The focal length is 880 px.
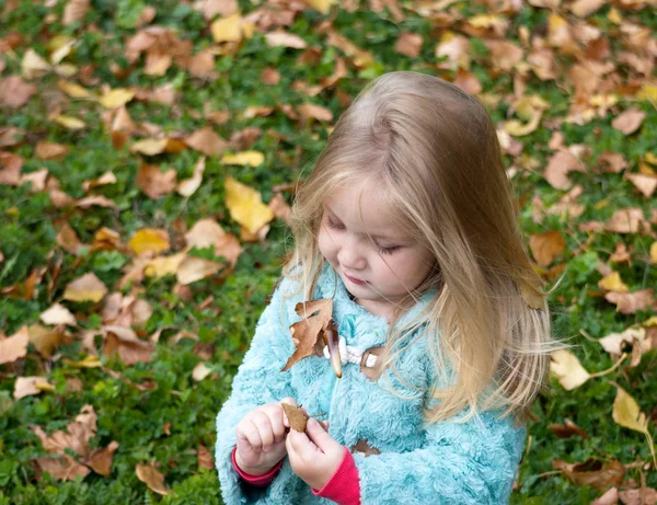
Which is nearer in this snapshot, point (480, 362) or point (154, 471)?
point (480, 362)

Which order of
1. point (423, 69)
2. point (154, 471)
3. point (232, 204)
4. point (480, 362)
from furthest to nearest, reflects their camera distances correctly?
point (423, 69), point (232, 204), point (154, 471), point (480, 362)

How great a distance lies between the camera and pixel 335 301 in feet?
6.56

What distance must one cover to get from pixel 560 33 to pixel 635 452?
8.26ft

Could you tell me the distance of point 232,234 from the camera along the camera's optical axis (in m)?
3.31

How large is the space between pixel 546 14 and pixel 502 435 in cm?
332

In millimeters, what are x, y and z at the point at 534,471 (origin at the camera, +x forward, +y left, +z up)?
(2594, -611, -649)

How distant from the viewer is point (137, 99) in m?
3.98

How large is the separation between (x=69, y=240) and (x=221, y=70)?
4.15ft

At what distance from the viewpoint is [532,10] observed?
4.67 metres

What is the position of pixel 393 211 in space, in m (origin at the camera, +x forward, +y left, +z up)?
(1.71, -0.13, 0.08)

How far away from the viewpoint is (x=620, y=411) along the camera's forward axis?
104 inches

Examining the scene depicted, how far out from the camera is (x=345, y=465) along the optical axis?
1.85 metres

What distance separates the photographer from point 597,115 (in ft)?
13.0

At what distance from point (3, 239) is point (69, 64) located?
1.31 meters

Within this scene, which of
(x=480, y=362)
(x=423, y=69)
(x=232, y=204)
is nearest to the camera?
(x=480, y=362)

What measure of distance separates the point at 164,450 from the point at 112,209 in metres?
1.18

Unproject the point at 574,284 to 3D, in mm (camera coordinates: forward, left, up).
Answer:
(3098, -870, -112)

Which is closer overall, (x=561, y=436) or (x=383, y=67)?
(x=561, y=436)

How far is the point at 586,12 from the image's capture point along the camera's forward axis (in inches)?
185

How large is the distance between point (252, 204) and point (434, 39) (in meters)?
1.60

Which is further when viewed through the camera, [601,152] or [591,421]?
[601,152]

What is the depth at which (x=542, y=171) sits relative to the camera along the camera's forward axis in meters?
3.73
